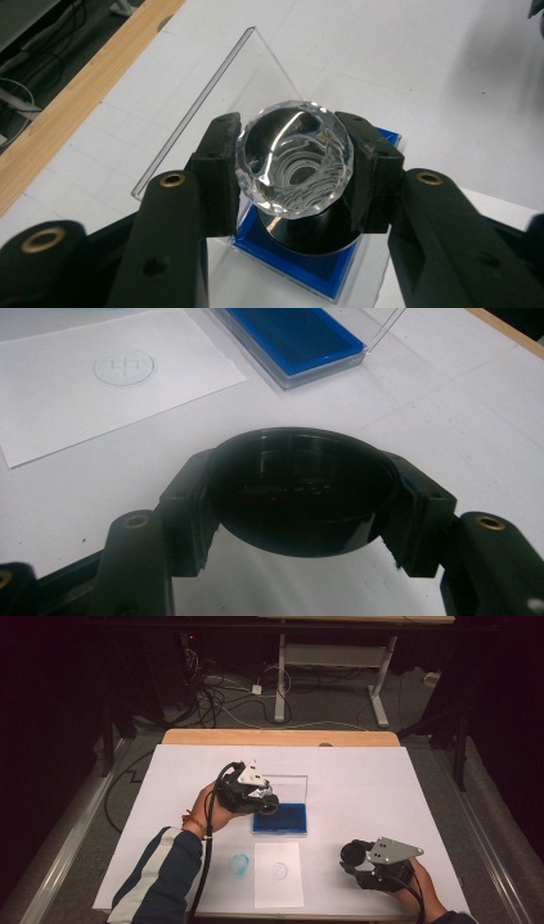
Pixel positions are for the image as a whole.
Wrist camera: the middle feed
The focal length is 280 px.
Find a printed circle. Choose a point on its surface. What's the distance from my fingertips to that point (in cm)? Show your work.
Where the fingertips would meet: pixel (293, 478), depth ≈ 11.2 cm
Printed circle: pixel (122, 367), depth ≈ 19.4 cm
Ahead = object depth - fingertip depth = 19.4 - 11.2 = 8.2 cm
Right of the fingertips ≈ -11.3 cm
Down from the fingertips ≈ -7.2 cm
Distance = √(ahead² + right² + down²) = √(8.2² + (-11.3)² + (-7.2)²) = 15.7 cm
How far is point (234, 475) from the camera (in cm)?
10.6
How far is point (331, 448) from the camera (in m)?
0.12
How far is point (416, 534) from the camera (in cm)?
7.6
